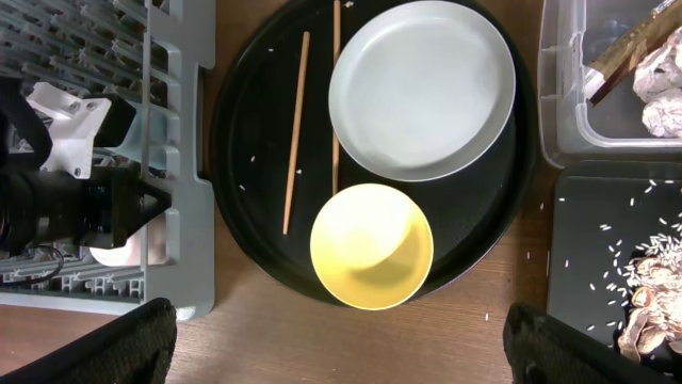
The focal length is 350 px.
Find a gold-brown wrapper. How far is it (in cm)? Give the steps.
Position in the image: (623, 53)
Opposite edges: (622, 36), (642, 57)
Apparent size = √((642 − 622)² + (57 − 36)²) = 29 px
Physical size ≈ 2.5 cm
Depth = focal length × physical size ÷ apparent size = 350 × 2.5 ÷ 29 = 30.2 cm
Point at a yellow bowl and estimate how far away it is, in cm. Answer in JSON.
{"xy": [372, 245], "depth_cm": 37.5}
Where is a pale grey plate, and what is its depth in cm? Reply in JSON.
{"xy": [421, 90], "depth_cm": 37.0}
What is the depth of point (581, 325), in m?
0.314
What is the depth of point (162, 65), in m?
0.402
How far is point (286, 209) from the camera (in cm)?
41.1
